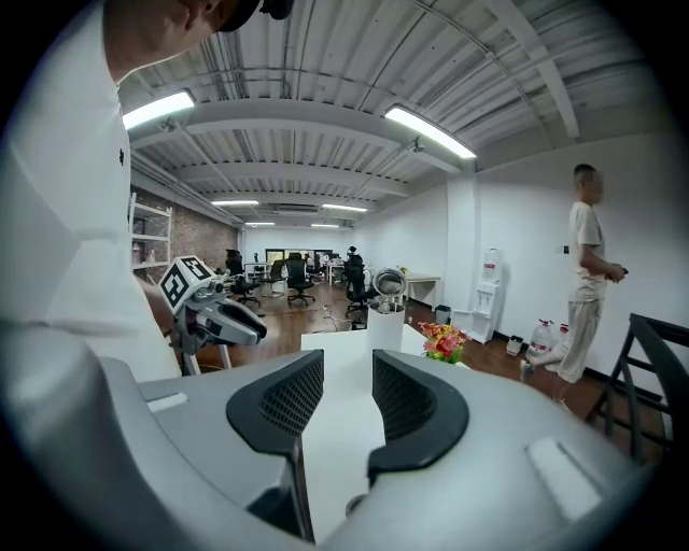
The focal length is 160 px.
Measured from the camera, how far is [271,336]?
212.6cm

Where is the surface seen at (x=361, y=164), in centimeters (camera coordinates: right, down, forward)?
(29.4, -222.3, 296.8)

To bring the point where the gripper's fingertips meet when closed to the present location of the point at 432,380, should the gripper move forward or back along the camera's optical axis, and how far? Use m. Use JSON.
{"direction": "back", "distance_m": 0.059}

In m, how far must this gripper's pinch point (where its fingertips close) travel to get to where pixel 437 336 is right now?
0.493

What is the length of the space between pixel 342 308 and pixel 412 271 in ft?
6.187

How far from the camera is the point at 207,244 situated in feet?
14.035

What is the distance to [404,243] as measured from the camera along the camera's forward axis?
4029 mm

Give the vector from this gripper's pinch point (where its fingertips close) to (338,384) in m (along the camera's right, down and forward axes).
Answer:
(-0.020, 0.316, 0.360)

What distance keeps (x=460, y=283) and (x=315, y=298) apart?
10.447ft

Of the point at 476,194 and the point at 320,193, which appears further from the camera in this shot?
the point at 320,193

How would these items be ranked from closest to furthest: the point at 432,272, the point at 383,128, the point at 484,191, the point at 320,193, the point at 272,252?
the point at 383,128 < the point at 484,191 < the point at 432,272 < the point at 320,193 < the point at 272,252

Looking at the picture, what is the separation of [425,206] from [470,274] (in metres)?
1.871

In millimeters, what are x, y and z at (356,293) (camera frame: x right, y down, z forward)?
(176, 377, 2831)

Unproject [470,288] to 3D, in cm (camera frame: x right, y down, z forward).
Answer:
(195.8, 26.9, 218.5)

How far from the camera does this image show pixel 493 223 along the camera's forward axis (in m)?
1.924

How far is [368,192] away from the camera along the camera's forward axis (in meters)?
4.513

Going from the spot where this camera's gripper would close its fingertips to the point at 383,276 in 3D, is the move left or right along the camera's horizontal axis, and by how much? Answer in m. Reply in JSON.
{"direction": "right", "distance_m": 0.146}

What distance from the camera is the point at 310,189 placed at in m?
4.351

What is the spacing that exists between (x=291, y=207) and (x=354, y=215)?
230.0 centimetres

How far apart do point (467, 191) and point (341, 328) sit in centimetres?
304.3

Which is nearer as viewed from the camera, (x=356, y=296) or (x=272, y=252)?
(x=356, y=296)

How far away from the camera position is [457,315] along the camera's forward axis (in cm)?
211.0

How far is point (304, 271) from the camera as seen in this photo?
155.02 inches

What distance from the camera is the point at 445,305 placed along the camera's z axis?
2651 millimetres

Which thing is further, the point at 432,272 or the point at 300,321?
the point at 432,272

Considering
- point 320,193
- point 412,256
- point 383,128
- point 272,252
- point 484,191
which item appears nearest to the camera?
point 383,128

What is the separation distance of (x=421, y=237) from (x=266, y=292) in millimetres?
4289
